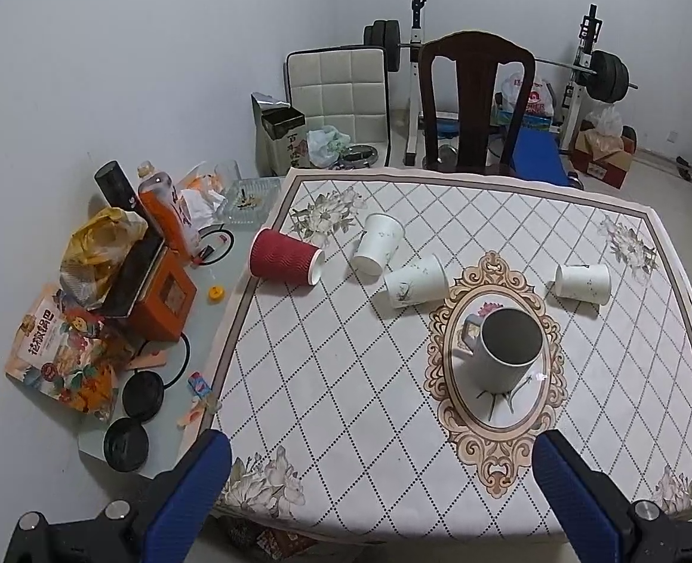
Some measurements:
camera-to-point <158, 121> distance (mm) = 704
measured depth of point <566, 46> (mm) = 1663
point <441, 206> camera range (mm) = 713
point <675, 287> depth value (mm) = 526
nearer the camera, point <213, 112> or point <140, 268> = point <140, 268>
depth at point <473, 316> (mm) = 546
